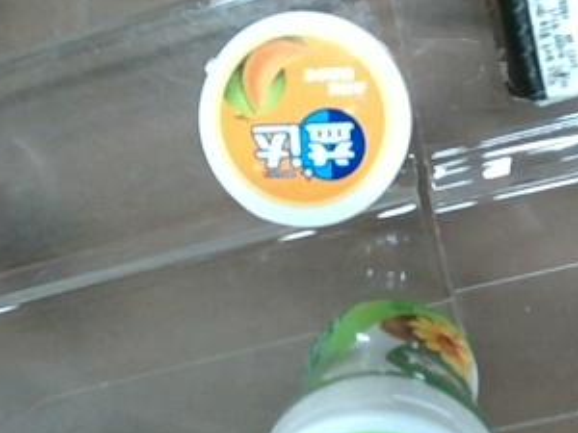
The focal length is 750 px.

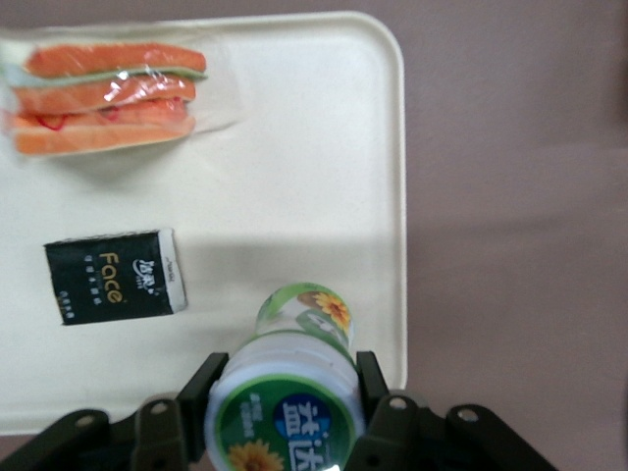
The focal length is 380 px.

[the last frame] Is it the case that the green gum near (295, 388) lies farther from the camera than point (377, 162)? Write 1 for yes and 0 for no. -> 0
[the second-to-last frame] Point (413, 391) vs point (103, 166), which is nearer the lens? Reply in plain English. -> The nearer to the camera, of point (413, 391) and point (103, 166), is point (413, 391).
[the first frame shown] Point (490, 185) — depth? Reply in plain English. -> Point (490, 185) appears at a camera distance of 0.349 metres.
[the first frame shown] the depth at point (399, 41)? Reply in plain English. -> In camera coordinates, point (399, 41) has a depth of 0.345 metres.
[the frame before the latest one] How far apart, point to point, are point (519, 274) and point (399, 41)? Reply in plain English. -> Between point (519, 274) and point (399, 41), the distance is 0.126 metres.
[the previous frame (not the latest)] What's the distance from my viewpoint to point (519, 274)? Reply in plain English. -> The camera depth at point (519, 274) is 0.356 metres.
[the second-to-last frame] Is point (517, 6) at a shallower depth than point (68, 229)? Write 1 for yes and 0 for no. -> 1
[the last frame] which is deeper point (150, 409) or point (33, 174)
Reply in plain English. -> Out of point (150, 409) and point (33, 174), the one further from the camera is point (33, 174).
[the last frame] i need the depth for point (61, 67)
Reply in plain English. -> The z-distance from the camera to point (61, 67) is 0.150 metres.
